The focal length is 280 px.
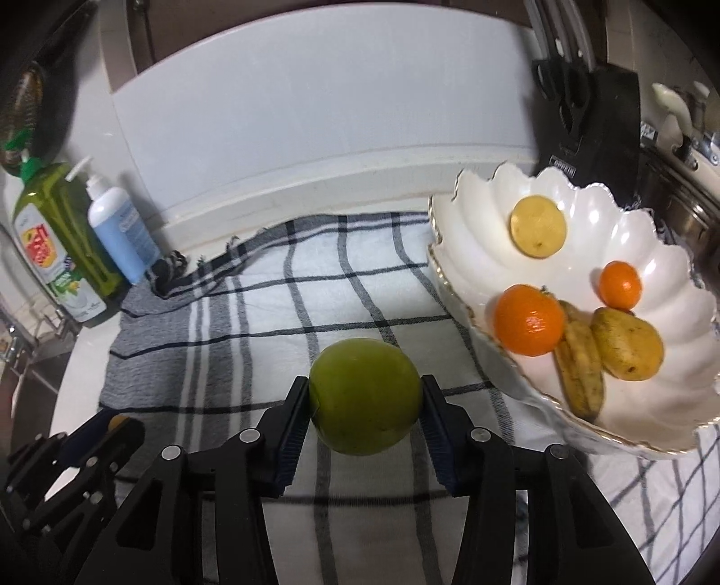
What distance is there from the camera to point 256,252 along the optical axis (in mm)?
261

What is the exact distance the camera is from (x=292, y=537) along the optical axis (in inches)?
4.41

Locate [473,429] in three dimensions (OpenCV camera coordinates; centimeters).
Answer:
(3.4, 3.7, 7.5)

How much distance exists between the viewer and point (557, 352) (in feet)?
0.485

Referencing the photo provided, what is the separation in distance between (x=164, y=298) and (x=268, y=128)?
0.212 m

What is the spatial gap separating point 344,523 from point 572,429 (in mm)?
123

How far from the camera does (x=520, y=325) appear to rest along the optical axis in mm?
141

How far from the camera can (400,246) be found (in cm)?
25.7

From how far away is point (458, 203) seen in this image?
20.3 cm

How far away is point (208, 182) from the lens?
27.4 centimetres

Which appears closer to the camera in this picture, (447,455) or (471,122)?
(447,455)

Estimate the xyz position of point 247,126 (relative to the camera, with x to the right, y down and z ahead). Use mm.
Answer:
(-128, -201, 237)

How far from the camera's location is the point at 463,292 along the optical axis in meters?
0.167

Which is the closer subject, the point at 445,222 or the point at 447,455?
the point at 447,455

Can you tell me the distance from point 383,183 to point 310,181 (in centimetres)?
8.6

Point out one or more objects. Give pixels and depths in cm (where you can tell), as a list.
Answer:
- black knife block [590, 117]
- green apple [366, 395]: 8.9 cm
- bowl [477, 252]: 21.1 cm
- checked towel [279, 311]: 22.2 cm

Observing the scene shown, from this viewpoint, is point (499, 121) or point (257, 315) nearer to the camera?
point (257, 315)

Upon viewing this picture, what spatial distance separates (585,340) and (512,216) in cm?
13.1
